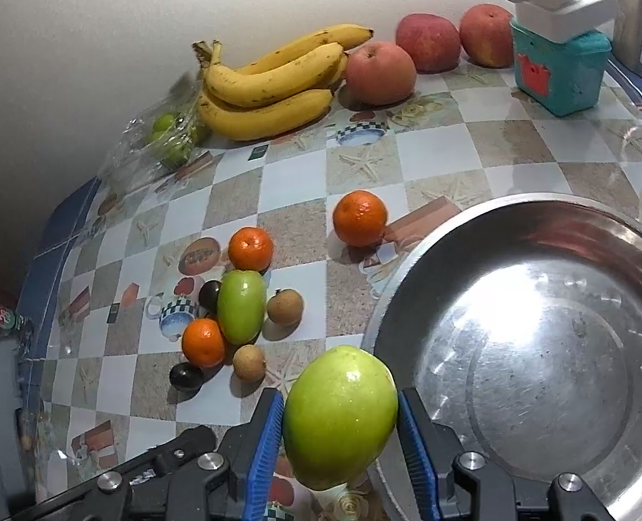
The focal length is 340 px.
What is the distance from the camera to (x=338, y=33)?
32.5cm

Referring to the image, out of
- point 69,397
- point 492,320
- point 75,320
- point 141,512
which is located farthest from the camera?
point 75,320

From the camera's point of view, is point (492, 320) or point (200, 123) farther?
point (200, 123)

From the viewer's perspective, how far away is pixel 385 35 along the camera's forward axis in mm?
375

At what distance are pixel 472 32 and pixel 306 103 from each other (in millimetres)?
205

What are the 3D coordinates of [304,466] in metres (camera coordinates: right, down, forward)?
(-0.006, 0.069, 0.100)

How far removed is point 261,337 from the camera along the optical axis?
0.25 metres

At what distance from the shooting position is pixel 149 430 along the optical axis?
0.813ft

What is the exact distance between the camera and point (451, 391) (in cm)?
18.2

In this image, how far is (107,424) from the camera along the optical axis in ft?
0.88

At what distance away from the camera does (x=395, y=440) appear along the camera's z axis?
16.6 cm

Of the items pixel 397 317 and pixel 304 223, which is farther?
pixel 304 223

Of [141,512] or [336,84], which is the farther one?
[336,84]

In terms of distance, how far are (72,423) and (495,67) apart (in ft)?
2.12

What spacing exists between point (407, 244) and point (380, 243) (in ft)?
0.07

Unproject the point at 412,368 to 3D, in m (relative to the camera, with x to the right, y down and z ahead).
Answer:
(0.055, 0.064, 0.193)

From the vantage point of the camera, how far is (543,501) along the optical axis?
0.05 m

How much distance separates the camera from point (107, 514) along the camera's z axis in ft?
0.16

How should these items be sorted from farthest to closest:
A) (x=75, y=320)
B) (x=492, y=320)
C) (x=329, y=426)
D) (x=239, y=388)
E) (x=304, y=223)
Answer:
(x=75, y=320)
(x=304, y=223)
(x=239, y=388)
(x=492, y=320)
(x=329, y=426)

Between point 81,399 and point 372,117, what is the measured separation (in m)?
0.45

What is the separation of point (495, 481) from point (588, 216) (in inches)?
7.61

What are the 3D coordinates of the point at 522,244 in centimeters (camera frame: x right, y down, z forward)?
(13.3, -1.5, 19.9)

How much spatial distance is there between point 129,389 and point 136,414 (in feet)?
0.10
